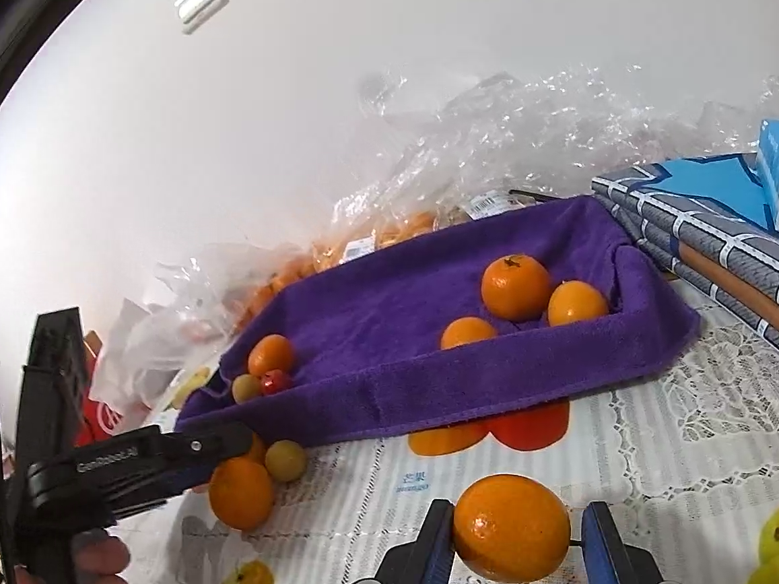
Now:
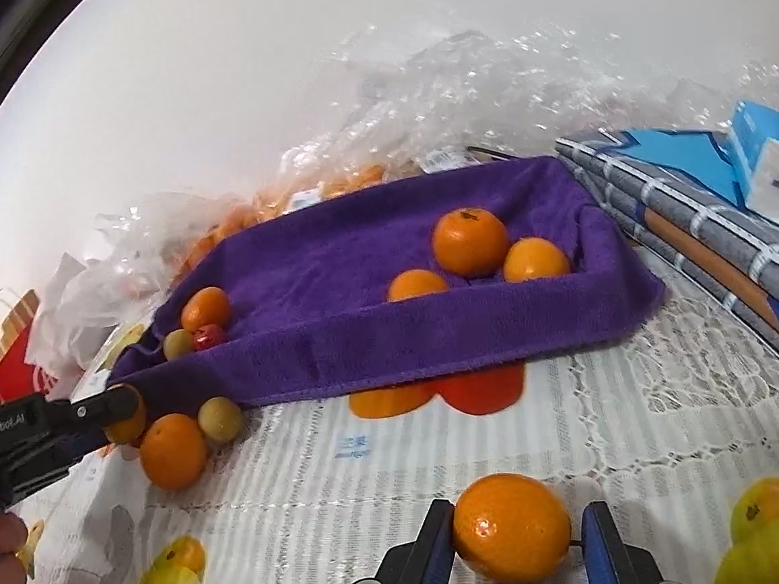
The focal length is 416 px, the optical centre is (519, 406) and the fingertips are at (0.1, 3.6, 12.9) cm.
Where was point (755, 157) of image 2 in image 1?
out of view
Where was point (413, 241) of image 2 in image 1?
[463, 287]
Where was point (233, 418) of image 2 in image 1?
[299, 457]
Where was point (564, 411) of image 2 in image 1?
[605, 445]
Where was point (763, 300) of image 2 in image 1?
out of view
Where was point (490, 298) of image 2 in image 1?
[533, 342]
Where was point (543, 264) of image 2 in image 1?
[581, 307]
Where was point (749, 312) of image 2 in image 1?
out of view
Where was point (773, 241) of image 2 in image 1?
out of view
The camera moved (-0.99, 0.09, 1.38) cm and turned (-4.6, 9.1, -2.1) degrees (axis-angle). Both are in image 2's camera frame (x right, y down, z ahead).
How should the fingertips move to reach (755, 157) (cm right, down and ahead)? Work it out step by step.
Match in image 1: out of view, so can't triangulate
Estimated depth ≈ 19.5 cm
Right of the camera ≈ 14.9 cm
Down from the camera ≈ -15.7 cm
From the fingertips = (right, down, depth) - fingertips = (14.9, -15.7, 19.5) - (0.1, 3.6, 12.9) = (14.8, -19.3, 6.6) cm
Is that point where the fingertips would close? no
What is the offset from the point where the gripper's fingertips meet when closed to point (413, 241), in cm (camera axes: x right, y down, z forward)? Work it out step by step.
Match in image 1: (463, 287)
Lens distortion: too large to triangulate
Estimated depth ≈ 27.6 cm
Right of the camera ≈ -7.7 cm
Down from the camera ≈ -11.9 cm
From the fingertips = (right, down, depth) - fingertips = (-7.7, -11.9, 27.6) - (0.1, 3.6, 12.9) = (-7.8, -15.5, 14.7) cm
Is that point where the fingertips would close? no
